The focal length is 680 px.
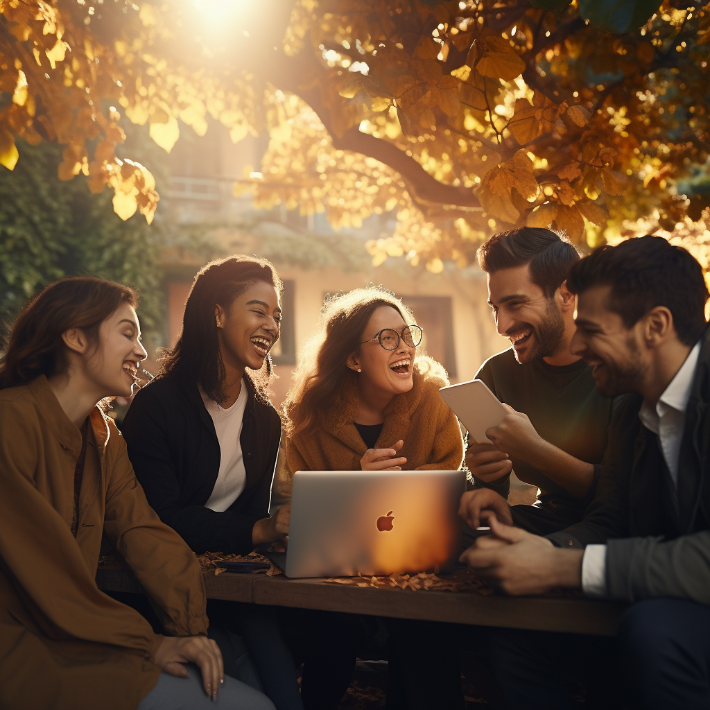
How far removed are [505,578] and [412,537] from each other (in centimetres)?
49

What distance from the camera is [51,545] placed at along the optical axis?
2.17 meters

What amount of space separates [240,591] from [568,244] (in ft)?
7.17

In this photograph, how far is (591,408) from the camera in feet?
9.64

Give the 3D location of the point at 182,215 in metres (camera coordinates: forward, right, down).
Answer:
(13.58, -3.46, -2.79)

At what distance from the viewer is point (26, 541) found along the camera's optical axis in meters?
2.15

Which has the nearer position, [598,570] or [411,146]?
[598,570]

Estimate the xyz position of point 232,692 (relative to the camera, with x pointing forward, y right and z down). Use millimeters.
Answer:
(2225, -401, 1104)

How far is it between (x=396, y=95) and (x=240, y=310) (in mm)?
1322

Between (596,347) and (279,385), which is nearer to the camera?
(596,347)

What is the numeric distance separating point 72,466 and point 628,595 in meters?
1.81

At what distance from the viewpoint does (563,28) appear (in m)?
3.88

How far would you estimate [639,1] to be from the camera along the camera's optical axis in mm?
2162

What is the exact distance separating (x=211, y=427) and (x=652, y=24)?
12.1 feet

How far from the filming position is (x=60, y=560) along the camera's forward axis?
218cm

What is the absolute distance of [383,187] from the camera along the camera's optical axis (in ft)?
21.7

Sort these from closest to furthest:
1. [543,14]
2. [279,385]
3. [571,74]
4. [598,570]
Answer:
[598,570] → [543,14] → [571,74] → [279,385]

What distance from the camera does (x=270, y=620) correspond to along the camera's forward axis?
8.81ft

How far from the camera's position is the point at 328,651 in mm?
2830

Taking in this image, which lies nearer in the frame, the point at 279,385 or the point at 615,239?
the point at 615,239

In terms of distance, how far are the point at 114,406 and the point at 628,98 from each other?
8496mm

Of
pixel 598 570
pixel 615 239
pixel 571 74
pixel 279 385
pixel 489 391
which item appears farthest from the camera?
pixel 279 385

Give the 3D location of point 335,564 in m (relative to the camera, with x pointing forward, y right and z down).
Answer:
(2.23, -0.06, 0.68)
